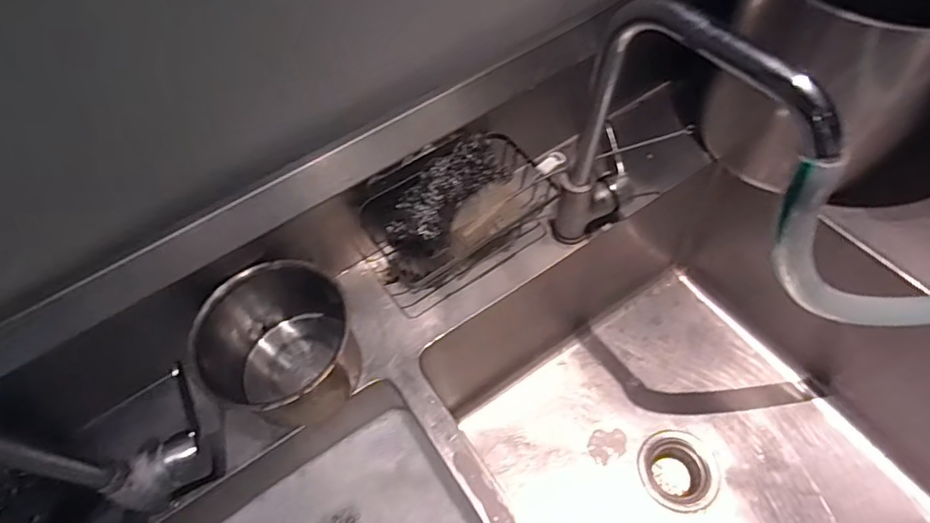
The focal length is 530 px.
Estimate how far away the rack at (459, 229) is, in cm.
61.6
